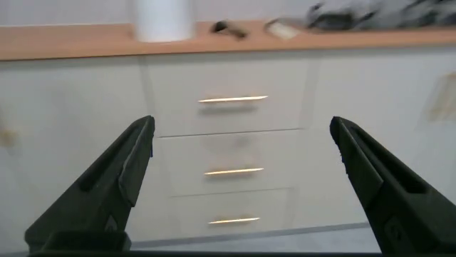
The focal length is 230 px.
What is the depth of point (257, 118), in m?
0.66
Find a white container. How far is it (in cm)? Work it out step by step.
Pixel: (162, 18)
Edges: (134, 21), (194, 21)
Apparent span = 194 - 134 = 60 px
True span: about 13.8 cm
Depth = focal length * true span / apparent span = 230 * 13.8 / 60 = 52.9 cm
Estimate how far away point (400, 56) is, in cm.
61.0
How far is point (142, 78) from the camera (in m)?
0.56
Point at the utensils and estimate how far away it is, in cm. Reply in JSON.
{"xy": [229, 28], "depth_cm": 63.8}
